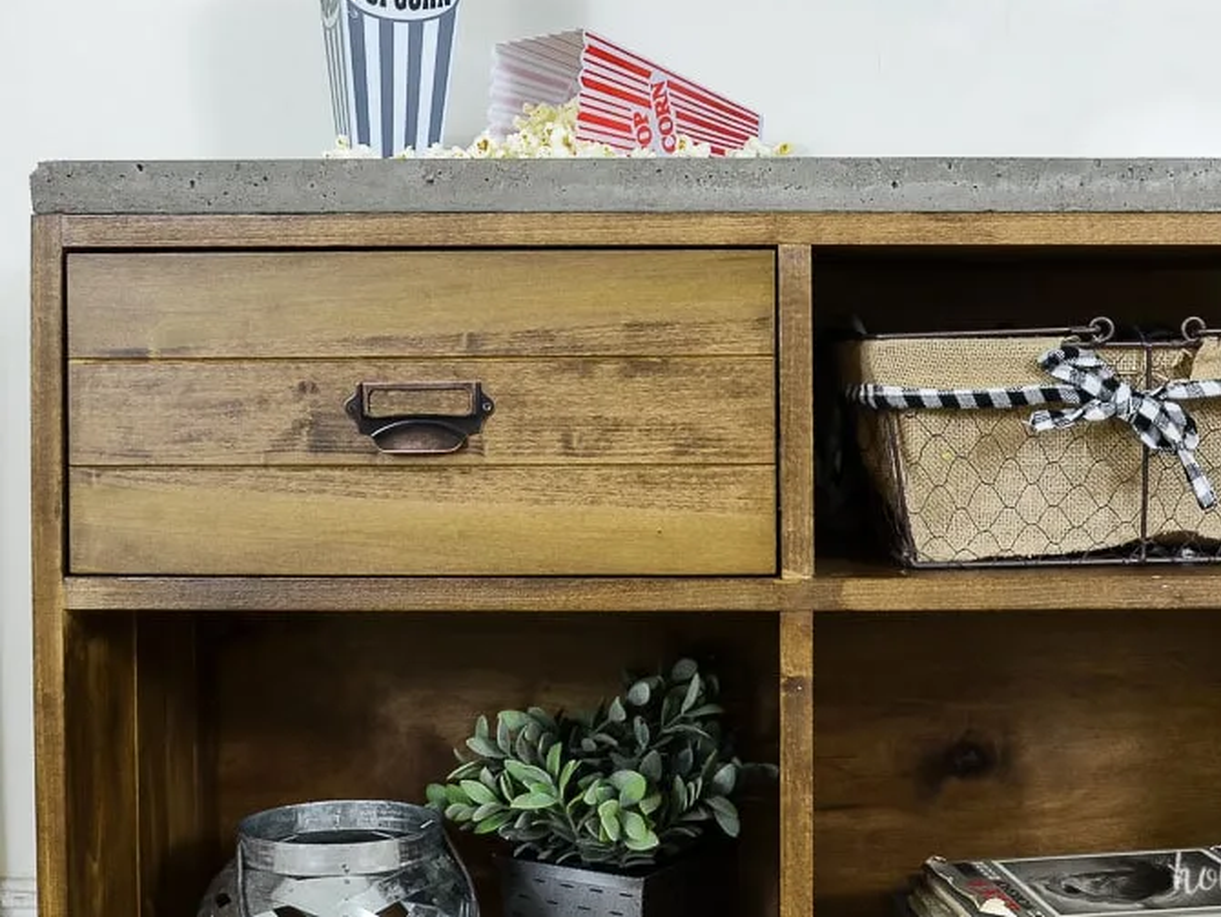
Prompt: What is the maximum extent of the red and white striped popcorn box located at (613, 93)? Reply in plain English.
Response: I'd guess 0.18 m.

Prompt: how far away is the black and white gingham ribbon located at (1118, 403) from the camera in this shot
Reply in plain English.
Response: The black and white gingham ribbon located at (1118, 403) sits about 1.24 m away.

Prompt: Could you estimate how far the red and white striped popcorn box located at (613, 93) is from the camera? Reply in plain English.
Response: Estimated at 1.35 m.

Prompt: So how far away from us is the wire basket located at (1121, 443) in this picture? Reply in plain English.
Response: Its depth is about 1.27 m.

